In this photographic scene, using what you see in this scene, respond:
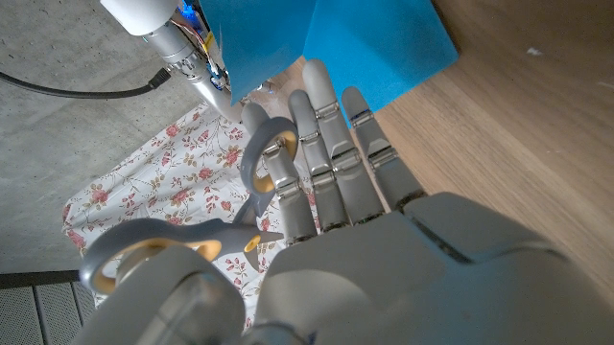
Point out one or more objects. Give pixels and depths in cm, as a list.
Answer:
- blue folded card (326, 38): 27.2 cm

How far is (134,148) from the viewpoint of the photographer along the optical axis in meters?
1.07

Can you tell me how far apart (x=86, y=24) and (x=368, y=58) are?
3.031 feet

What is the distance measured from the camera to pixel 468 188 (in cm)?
21.3

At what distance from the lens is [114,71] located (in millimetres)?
796

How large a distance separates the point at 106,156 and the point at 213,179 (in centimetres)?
59.3

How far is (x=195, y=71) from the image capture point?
0.31 m

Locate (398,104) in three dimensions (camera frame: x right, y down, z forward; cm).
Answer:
(10.5, -7.3, 23.2)

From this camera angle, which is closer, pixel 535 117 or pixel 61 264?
pixel 535 117

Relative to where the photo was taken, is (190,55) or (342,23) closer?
(342,23)

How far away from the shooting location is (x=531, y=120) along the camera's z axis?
0.14 meters

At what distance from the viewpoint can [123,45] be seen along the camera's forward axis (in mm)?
756

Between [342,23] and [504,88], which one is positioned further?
[342,23]

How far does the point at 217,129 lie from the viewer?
94.0cm

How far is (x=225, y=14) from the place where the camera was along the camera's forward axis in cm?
15.4

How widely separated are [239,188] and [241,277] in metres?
0.30

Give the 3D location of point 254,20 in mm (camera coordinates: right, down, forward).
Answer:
(-42, -126, 185)

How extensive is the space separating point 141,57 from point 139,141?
40.4 centimetres
